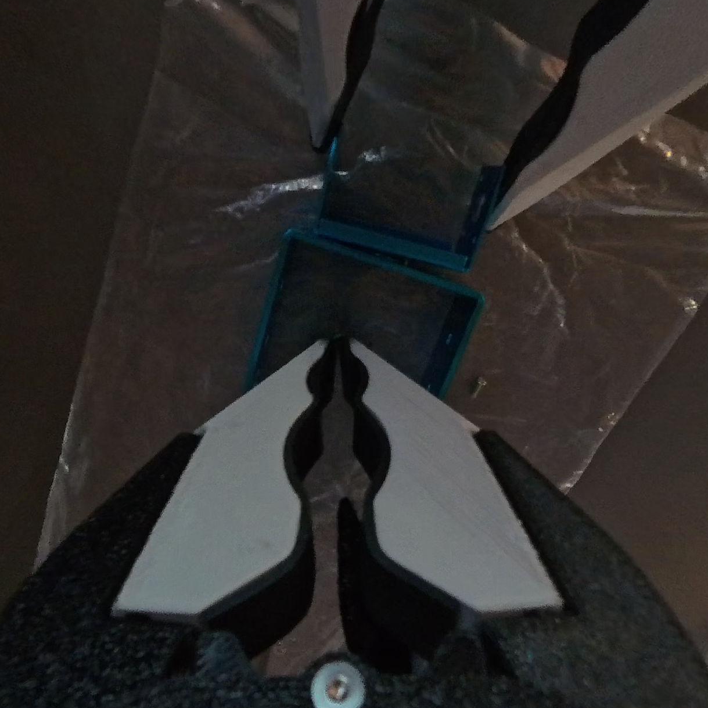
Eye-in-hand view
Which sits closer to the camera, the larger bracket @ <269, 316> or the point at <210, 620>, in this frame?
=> The point at <210, 620> is closest.
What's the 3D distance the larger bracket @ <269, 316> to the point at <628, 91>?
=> 97 mm or so.
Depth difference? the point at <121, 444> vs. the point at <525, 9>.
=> 31 mm.
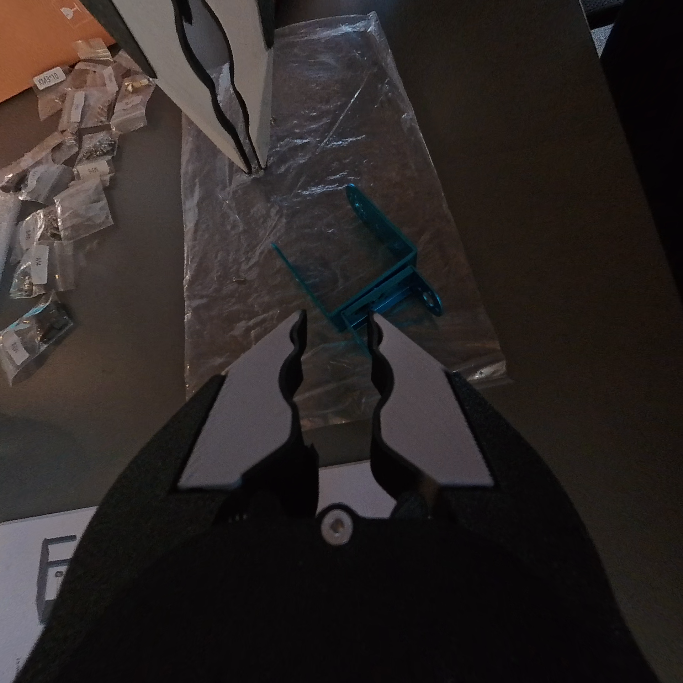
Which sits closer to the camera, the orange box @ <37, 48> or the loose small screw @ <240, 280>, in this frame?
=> The loose small screw is closest.
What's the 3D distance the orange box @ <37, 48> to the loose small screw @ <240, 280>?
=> 346 mm or so.
